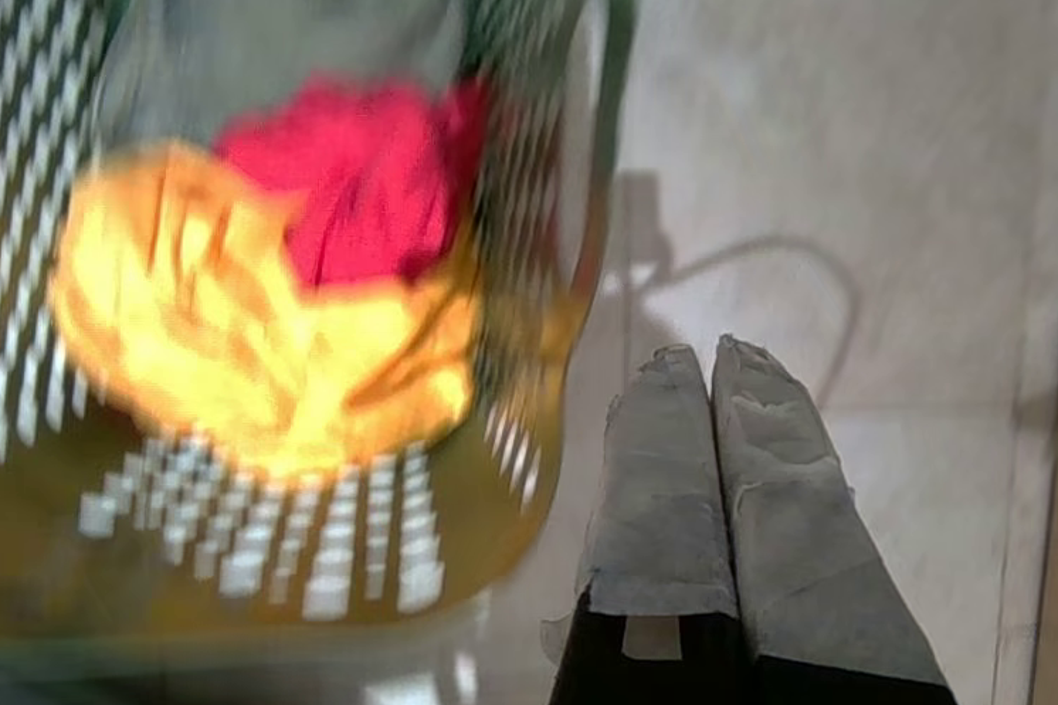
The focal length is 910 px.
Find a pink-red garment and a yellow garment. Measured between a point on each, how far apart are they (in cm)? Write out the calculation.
Pink-red garment: pixel (373, 152), depth ≈ 51.4 cm
Yellow garment: pixel (316, 375), depth ≈ 52.4 cm
Offset across the image ≈ 13.0 cm
Depth offset = 52.4 - 51.4 = 1.0 cm
Straight-line distance = √(offset across the image² + depth offset²) = √(13.0² + 1.0²) = 13.0 cm
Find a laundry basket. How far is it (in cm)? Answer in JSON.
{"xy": [44, 542], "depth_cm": 40.5}
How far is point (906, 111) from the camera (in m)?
0.738
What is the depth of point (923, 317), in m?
0.771
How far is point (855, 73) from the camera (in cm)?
72.3
